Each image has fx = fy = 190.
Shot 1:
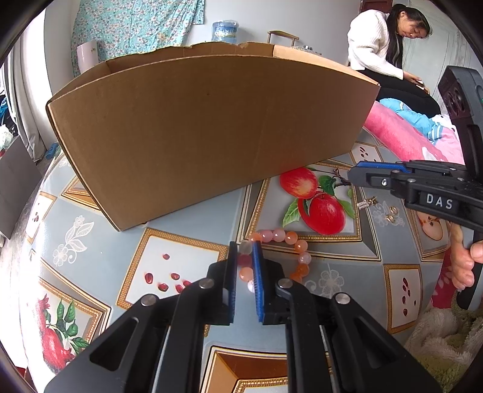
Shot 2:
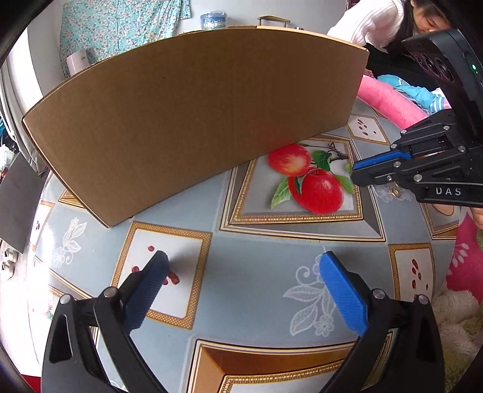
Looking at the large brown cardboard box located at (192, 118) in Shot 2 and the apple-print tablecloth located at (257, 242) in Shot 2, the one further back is the apple-print tablecloth.
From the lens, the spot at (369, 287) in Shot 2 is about 9.7 centimetres away.
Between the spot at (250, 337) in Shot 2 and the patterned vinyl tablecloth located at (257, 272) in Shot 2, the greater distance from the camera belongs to the patterned vinyl tablecloth located at (257, 272) in Shot 2.
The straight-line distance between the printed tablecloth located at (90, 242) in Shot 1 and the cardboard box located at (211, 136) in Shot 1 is 13.4 centimetres.
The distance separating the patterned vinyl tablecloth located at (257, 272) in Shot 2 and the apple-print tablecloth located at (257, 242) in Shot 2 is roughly 2.1 centimetres.
